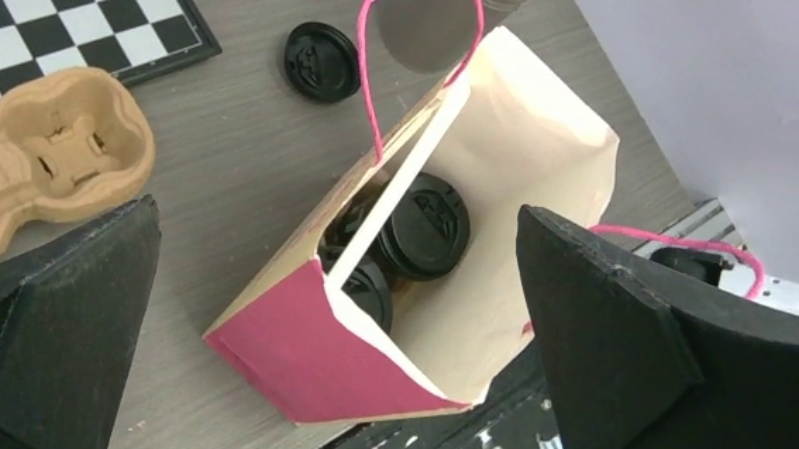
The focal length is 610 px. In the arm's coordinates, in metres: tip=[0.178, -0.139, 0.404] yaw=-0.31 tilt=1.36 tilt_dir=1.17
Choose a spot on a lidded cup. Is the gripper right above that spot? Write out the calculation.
Lidded cup: pixel (426, 224)
Going straight down, the gripper lands at: (137, 373)
Offset right in the image: about 0.196 m
Offset up in the image: about 0.113 m
Image right, in the arm's axes = (cos(yaw), sin(yaw)) = (cos(-0.31), sin(-0.31)) = (0.952, -0.305)
Image up, in the arm's axes = (-sin(yaw), cos(yaw)) = (0.305, 0.952)
Move = offset right * image right + offset up * image up = 0.196 * (0.952, -0.305) + 0.113 * (0.305, 0.952) = (0.221, 0.048) m
Target = tip + move = (0.178, -0.139) + (0.221, 0.048) = (0.399, -0.091) m
Distance to move = sqrt(0.221^2 + 0.048^2) = 0.226 m
Lined up (within 0.02 m)? 0.226 >= 0.02, so no
